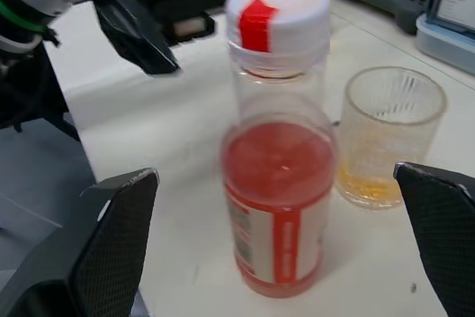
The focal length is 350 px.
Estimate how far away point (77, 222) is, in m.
0.068
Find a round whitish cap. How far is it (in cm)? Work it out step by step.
Position in the image: (278, 18)
Edge pixels: (228, 25), (329, 25)
Size in the image = 329 - 228 = 101 px
Physical size ~ 3.5 cm
Distance from the camera = focal length * physical size / size in the image = 350 * 3.5 / 101 = 12.1 cm
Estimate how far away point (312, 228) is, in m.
0.188
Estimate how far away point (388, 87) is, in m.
0.270
